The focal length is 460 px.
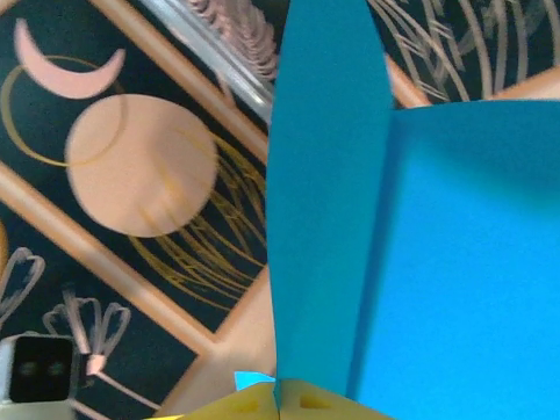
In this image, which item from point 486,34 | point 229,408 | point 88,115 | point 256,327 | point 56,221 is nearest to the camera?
point 229,408

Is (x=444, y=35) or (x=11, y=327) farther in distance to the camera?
(x=11, y=327)

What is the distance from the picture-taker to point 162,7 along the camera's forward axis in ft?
2.76

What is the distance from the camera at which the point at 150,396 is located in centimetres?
73.3

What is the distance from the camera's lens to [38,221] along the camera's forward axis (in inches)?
27.97

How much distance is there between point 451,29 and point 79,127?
0.58 metres

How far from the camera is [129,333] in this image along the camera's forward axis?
73.6cm

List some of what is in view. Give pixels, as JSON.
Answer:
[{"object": "paper", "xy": [488, 303]}]

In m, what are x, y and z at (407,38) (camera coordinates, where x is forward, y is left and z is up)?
(0.618, -0.167, 0.224)

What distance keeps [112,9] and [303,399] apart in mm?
878

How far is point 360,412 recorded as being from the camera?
7.3cm

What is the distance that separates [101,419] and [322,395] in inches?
29.37

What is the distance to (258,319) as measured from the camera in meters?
0.83

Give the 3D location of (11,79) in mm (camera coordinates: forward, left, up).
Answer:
(729, 430, 209)

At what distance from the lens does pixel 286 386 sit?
0.270ft

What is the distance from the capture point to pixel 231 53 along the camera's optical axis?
860 mm

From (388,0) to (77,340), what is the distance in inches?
26.17

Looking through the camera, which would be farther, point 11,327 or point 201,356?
point 201,356
